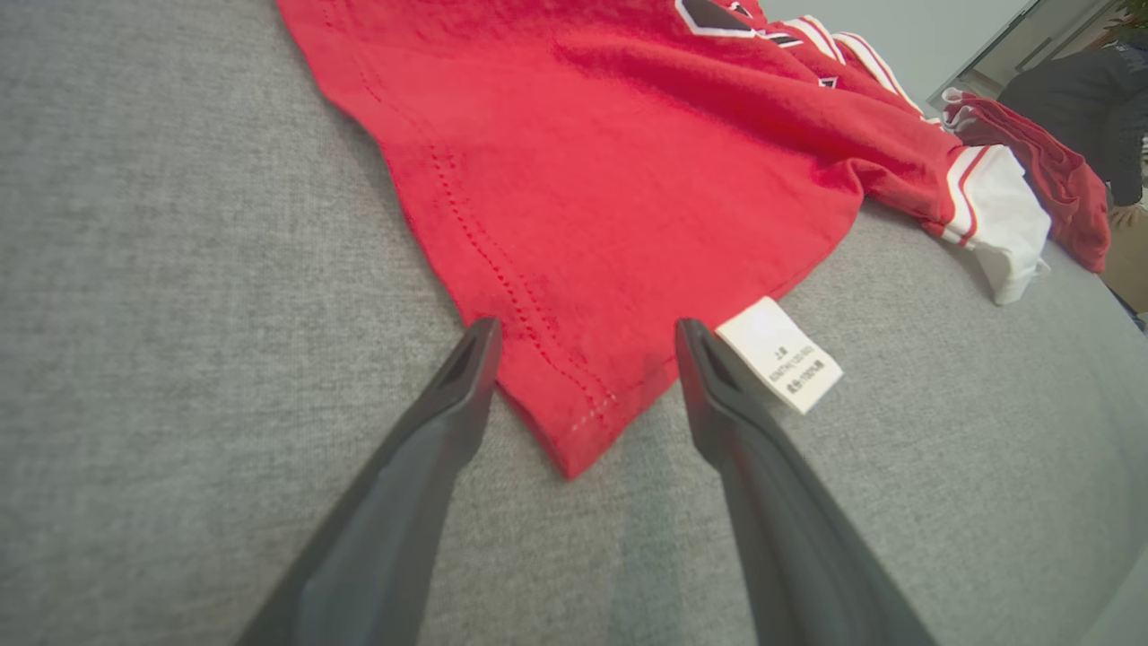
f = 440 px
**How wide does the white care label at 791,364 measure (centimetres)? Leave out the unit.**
3.0

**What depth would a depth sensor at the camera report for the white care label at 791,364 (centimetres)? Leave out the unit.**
12.0

